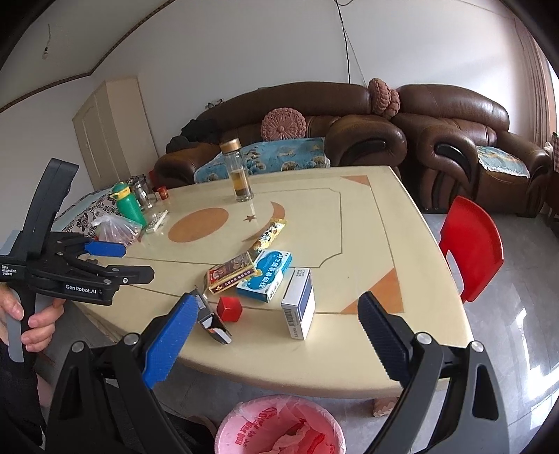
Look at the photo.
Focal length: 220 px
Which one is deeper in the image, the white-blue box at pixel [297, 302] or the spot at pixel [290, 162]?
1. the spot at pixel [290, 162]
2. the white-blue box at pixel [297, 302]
1
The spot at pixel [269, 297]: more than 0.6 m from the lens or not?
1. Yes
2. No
2
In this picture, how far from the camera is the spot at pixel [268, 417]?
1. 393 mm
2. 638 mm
1
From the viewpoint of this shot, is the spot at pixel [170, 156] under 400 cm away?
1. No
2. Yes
2
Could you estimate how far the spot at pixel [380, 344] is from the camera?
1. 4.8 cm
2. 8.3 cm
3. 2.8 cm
2
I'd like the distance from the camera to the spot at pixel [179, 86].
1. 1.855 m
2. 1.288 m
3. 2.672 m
1
